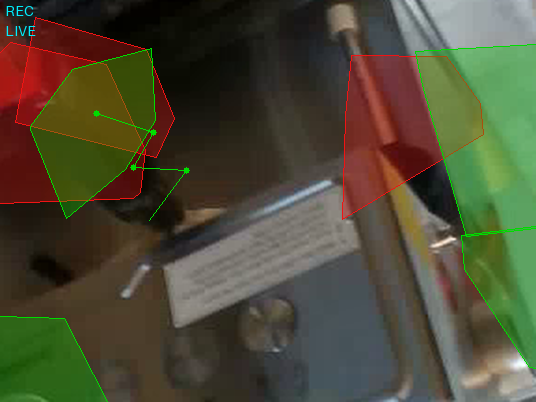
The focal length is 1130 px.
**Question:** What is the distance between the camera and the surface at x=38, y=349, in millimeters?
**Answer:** Maybe 403 millimeters.

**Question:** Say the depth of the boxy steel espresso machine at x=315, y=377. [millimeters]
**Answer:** Looks like 346 millimeters.

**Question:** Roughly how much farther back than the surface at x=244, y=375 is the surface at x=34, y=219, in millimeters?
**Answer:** The surface at x=34, y=219 is 227 millimeters farther back.

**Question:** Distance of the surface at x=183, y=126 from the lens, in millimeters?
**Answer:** It's 565 millimeters away.

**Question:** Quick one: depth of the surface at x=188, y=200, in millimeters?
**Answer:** About 543 millimeters from the camera.

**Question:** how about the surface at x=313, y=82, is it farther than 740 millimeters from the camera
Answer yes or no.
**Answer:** No.

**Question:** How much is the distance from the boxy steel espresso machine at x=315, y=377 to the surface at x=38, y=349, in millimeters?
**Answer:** 112 millimeters

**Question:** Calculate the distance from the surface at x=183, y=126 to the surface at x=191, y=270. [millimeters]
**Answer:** About 190 millimeters.

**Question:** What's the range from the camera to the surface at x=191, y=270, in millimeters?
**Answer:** 386 millimeters, roughly.

